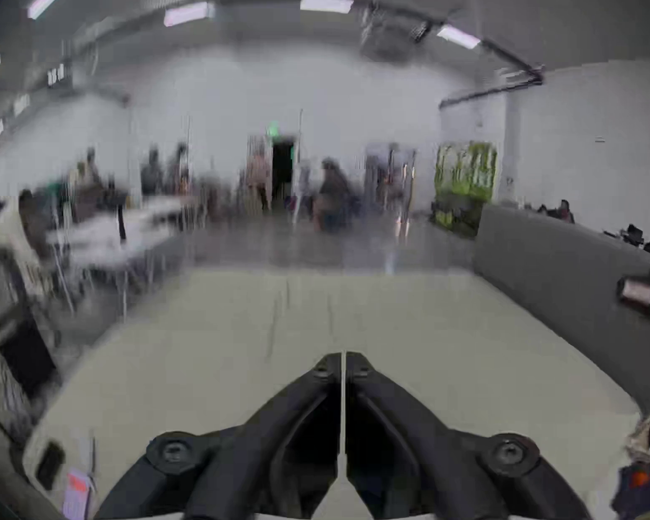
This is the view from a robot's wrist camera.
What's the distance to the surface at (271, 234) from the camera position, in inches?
171.5 in.

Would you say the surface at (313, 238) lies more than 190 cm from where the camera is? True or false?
True.

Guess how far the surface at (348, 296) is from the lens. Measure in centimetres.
118.8 cm.

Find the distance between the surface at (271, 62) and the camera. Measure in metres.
5.409 m.

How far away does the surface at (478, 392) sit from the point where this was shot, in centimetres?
56.4 cm.

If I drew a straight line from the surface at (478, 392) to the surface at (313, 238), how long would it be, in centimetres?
383.1 cm.

